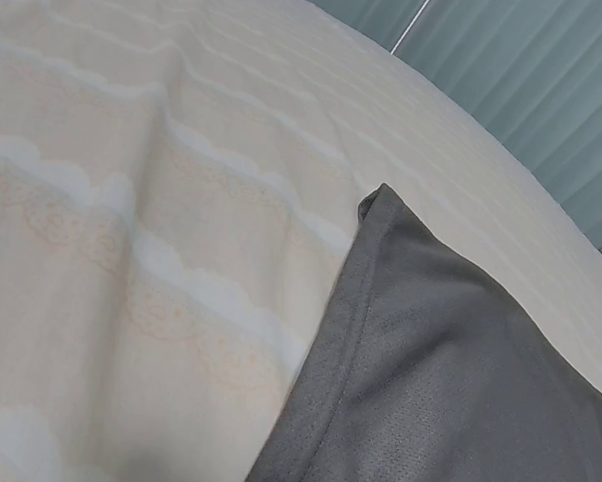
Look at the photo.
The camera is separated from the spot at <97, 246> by 10.3 cm.
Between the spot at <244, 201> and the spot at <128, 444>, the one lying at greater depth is the spot at <244, 201>.
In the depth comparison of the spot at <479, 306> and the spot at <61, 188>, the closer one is the spot at <61, 188>.
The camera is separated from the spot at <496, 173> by 57.5 cm.
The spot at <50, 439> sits 6.0 cm from the camera.
